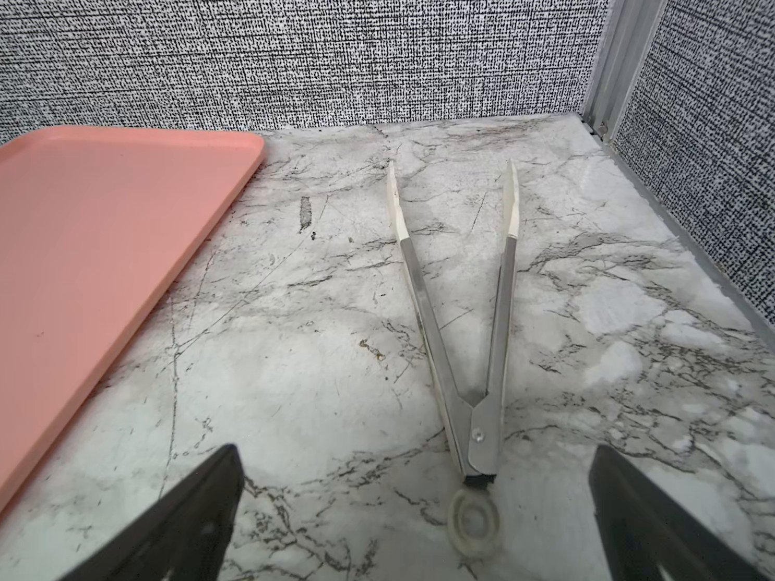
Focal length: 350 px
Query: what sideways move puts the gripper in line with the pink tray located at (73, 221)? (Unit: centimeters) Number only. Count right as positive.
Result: -27.9
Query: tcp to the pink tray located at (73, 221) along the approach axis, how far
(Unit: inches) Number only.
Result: 8.4
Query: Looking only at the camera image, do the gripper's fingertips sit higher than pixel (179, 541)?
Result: yes
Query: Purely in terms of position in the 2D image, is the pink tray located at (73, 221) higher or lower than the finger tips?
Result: higher
